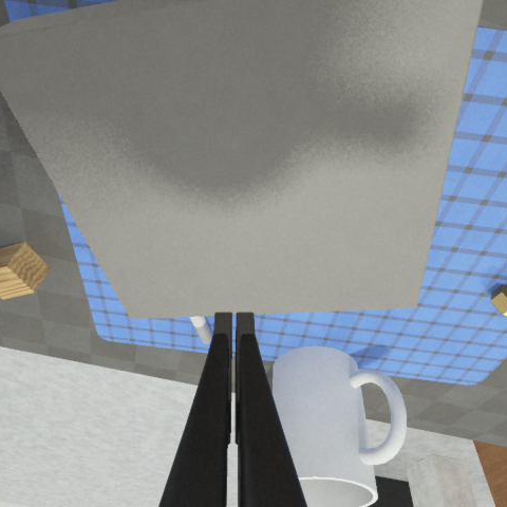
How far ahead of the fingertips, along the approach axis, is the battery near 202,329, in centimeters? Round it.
Approx. 13 cm.
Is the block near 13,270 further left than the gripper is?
Yes.
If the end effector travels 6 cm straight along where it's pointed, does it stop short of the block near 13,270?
Yes.
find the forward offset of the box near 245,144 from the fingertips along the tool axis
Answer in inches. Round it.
Approx. 3 in.
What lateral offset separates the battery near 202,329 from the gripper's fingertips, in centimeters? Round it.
Left: 3 cm.
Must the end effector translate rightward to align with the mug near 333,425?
Yes.
